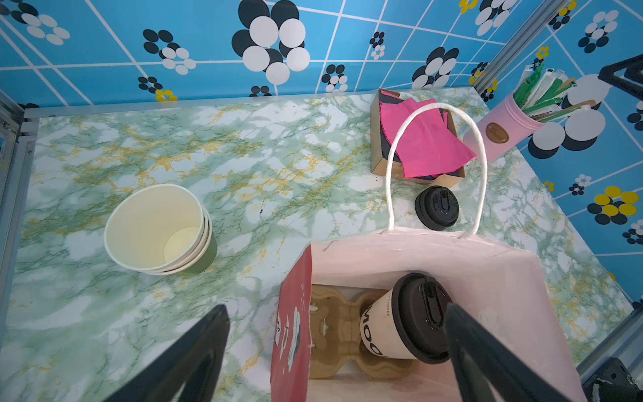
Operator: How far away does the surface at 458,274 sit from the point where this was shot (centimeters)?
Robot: Close to 27.1 cm.
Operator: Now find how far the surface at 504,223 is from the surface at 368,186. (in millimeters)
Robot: About 357 mm, straight-line.
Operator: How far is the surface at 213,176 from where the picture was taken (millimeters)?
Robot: I'd estimate 421 mm.
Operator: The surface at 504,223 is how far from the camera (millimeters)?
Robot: Looks like 555 mm.
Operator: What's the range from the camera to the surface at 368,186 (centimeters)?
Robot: About 50.1 cm from the camera.
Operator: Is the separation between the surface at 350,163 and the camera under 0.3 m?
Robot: no
